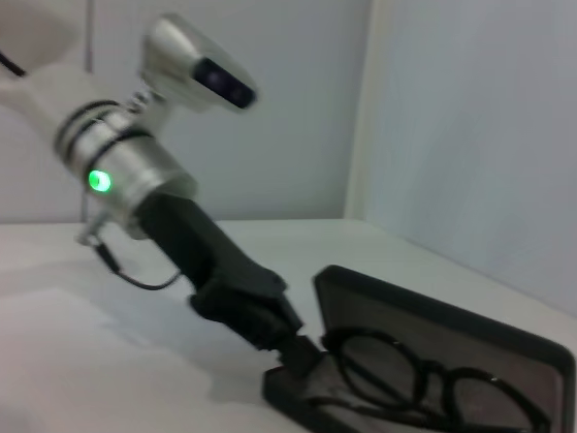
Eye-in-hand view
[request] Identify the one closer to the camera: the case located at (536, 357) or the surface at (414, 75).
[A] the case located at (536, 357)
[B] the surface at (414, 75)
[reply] A
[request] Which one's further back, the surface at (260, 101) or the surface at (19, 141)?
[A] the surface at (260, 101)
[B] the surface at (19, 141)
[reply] A
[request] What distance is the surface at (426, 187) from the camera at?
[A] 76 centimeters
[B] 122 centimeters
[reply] A
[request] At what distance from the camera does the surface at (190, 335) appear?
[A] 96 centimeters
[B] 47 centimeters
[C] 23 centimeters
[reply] B
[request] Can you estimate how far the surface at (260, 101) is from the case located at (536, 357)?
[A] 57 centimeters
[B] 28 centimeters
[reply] A
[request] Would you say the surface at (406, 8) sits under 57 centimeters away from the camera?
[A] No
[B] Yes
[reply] A
